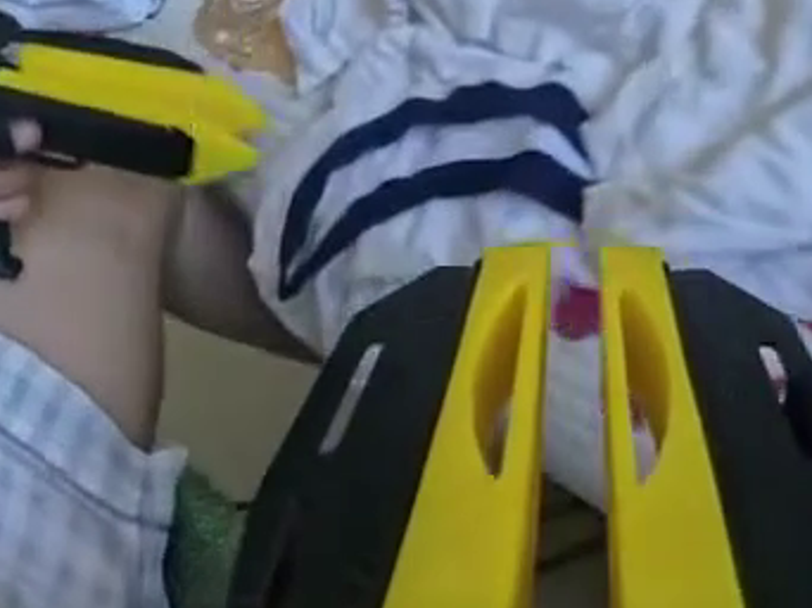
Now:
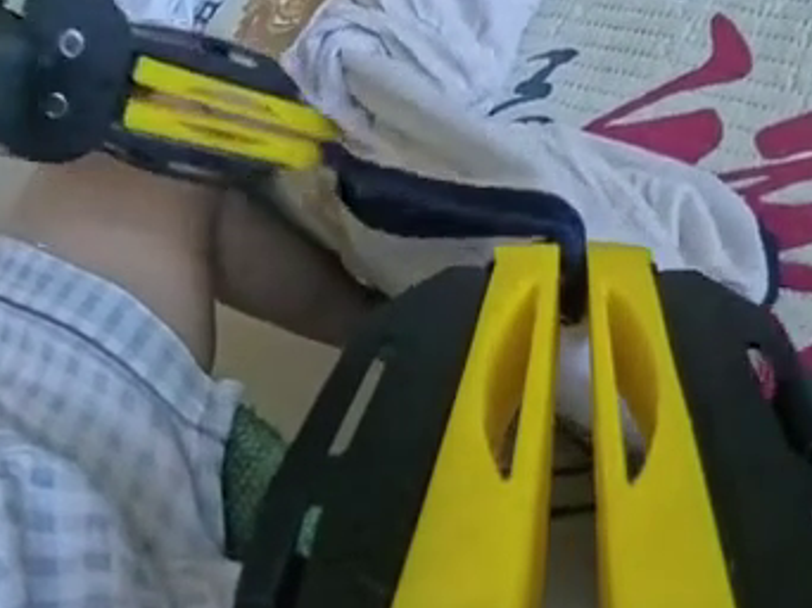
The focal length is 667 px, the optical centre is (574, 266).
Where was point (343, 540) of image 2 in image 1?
on the gripper
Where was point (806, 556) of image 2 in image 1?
on the gripper
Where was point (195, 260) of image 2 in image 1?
[135, 290]
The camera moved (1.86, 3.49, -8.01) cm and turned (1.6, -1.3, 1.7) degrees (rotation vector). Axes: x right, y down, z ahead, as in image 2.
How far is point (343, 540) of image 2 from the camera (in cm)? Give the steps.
Match in image 1: it moves with the camera, so can't triangulate
Depth: about 6.9 cm
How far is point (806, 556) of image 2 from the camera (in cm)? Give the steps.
Match in image 1: it moves with the camera, so can't triangulate
Depth: about 6.7 cm
